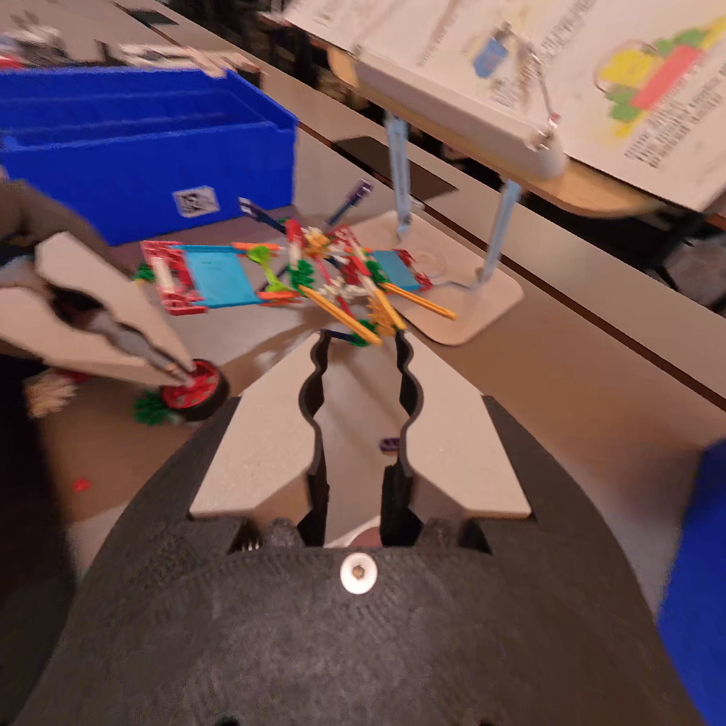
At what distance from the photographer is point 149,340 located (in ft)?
0.61

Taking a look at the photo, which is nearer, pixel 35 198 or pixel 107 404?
pixel 35 198

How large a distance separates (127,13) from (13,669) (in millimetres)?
1713

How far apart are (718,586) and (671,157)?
24.7 centimetres

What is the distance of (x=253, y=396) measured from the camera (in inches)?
3.63

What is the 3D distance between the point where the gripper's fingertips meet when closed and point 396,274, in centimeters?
20.2

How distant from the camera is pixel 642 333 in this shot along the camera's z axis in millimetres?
366

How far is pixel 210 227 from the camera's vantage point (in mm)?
390

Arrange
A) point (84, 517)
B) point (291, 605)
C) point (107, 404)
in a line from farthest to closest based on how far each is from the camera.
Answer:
point (107, 404)
point (84, 517)
point (291, 605)

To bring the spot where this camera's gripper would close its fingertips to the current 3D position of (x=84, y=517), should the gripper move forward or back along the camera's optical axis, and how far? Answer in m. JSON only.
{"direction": "forward", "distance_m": 0.043}

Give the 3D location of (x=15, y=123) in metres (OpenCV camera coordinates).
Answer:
(-0.411, -0.284, 0.360)

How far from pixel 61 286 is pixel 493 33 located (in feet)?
1.11

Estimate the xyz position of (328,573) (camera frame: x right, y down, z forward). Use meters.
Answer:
(-0.006, 0.034, 0.049)

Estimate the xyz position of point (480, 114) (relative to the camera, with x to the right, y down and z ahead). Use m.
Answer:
(0.079, -0.167, 0.205)

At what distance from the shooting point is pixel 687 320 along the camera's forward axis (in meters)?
0.39

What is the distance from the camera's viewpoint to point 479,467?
2.82 inches

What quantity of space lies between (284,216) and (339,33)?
7.61 inches

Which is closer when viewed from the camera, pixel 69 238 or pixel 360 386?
pixel 69 238

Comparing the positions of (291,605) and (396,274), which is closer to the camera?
(291,605)

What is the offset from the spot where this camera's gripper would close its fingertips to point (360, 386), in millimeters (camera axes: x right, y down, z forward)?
(-3, 36, 125)

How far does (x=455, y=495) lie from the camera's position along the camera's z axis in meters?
0.07

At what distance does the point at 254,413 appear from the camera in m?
0.09

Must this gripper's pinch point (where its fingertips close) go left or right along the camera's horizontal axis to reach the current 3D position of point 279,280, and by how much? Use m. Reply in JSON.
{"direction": "left", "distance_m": 0.092}

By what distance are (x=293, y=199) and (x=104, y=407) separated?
36.2 cm

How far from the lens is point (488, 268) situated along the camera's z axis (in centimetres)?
33.8

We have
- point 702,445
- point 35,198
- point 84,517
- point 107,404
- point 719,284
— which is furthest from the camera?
point 719,284

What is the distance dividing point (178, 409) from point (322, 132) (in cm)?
64.2
